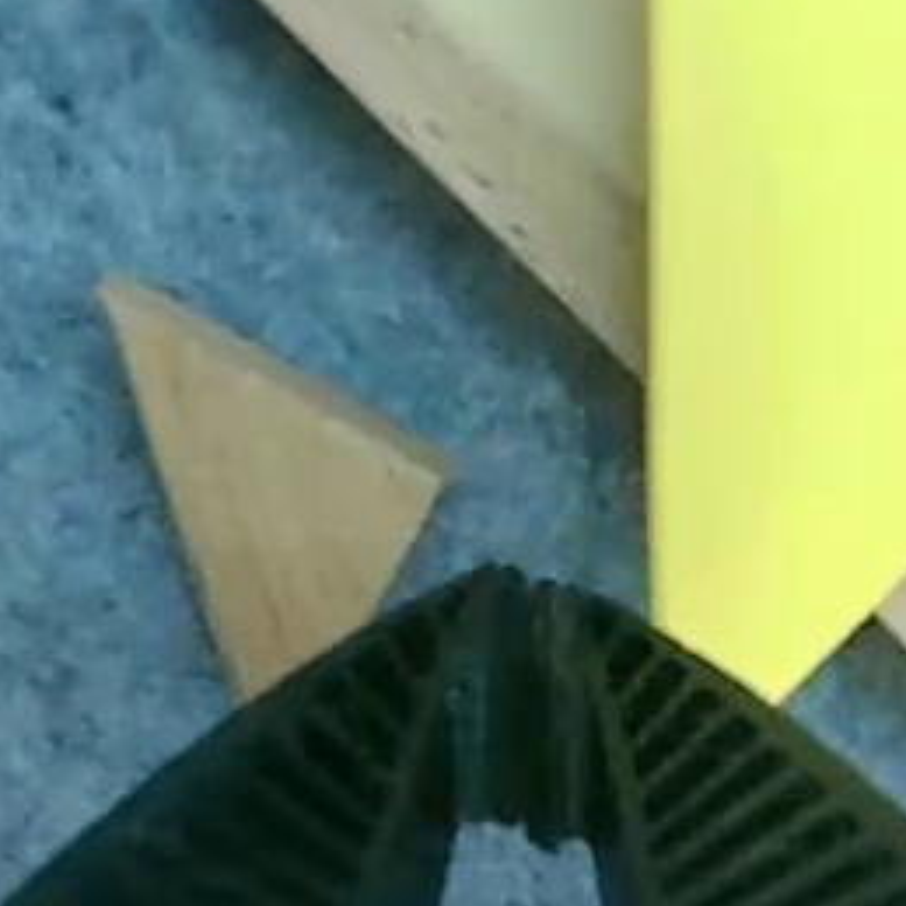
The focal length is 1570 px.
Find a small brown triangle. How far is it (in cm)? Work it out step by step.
Location: (278, 477)
Endpoints: (166, 493), (386, 423)
Apparent size = sqrt((386 - 166)^2 + (493 - 423)^2) = 231 px
Real size ≈ 2.0 cm
Distance = focal length * real size / apparent size = 1570 * 2.0 / 231 = 13.6 cm
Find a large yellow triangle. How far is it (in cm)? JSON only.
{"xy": [865, 229], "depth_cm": 12.3}
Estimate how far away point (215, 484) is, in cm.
13.5
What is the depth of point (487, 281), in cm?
13.9
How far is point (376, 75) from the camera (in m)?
0.127
